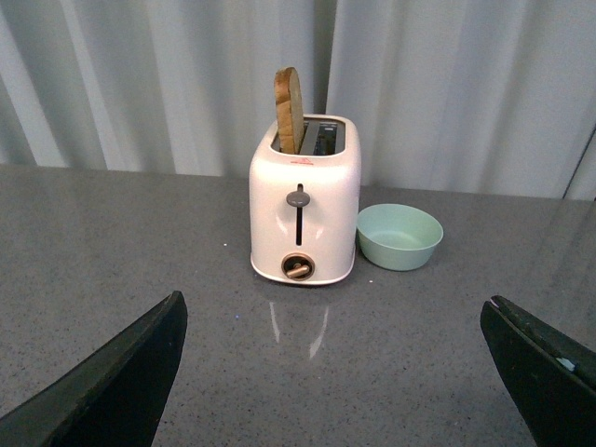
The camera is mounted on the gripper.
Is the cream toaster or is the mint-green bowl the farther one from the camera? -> mint-green bowl
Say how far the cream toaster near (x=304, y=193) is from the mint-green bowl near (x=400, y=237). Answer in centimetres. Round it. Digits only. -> 25
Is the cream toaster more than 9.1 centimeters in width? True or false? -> True.
